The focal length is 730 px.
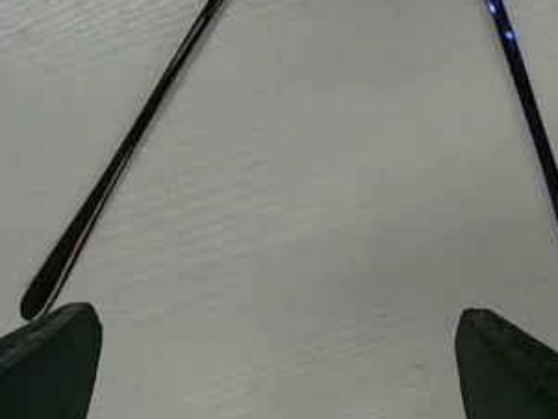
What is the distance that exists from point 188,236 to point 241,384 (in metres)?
0.063

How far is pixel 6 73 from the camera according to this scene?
26.5 centimetres

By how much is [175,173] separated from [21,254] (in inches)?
2.67

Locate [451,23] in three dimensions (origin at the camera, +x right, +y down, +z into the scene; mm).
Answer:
(61, -65, 255)

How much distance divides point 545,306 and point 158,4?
182mm

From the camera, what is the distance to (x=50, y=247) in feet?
0.910

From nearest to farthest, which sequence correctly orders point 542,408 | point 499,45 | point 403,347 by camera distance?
point 542,408 < point 499,45 < point 403,347

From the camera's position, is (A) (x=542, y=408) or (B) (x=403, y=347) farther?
(B) (x=403, y=347)

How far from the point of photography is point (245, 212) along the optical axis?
27.1cm

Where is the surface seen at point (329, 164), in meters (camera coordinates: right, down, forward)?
(0.019, -0.016, 0.267)

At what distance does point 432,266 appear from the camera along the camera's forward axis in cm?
27.2

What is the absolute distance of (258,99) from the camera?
0.863 ft

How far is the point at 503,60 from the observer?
0.256m

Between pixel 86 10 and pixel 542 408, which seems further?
pixel 86 10

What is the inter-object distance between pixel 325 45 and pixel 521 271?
112mm

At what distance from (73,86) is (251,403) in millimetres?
138

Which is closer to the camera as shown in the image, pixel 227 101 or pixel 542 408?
pixel 542 408

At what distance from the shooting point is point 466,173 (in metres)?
0.265

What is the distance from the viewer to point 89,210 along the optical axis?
10.77 inches

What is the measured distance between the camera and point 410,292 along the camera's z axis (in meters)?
0.274

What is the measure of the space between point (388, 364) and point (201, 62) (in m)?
0.134

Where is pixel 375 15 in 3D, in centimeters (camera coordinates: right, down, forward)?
(3.4, -6.8, 25.6)

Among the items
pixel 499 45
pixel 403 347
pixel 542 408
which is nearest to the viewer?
pixel 542 408
